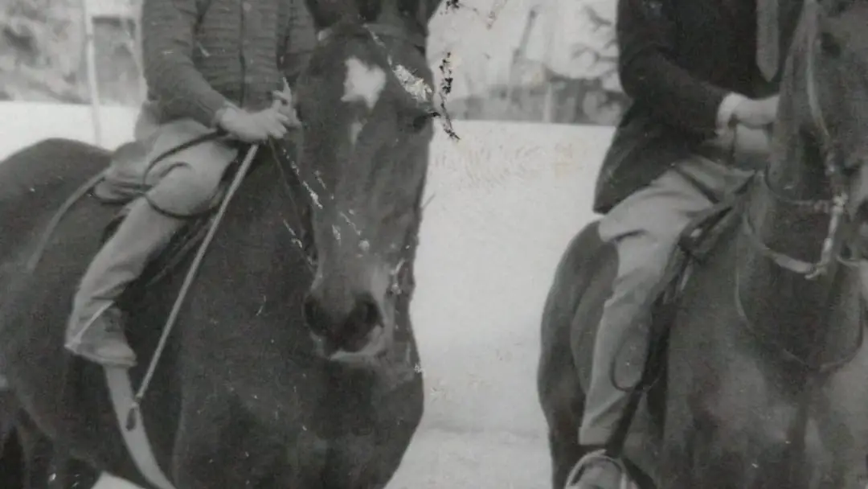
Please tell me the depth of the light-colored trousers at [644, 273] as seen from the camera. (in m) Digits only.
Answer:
2.60
